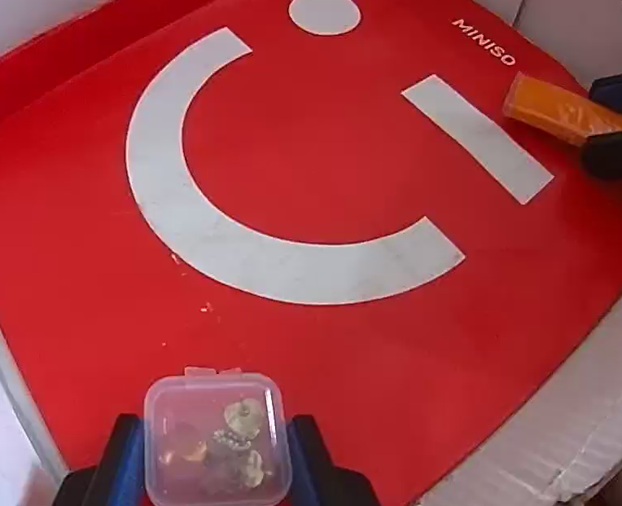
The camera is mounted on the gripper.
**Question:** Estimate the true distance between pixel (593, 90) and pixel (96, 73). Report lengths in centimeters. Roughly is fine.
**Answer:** They're about 20 centimeters apart.

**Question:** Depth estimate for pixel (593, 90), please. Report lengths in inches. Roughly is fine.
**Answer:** That's 7 inches.

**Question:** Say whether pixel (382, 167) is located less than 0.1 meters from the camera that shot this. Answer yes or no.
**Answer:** no

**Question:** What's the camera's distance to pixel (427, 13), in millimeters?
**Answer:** 215 millimeters from the camera.

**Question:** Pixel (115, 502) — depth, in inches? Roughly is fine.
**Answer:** Estimated at 3 inches.

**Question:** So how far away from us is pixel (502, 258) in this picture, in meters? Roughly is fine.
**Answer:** Somewhere near 0.16 meters.

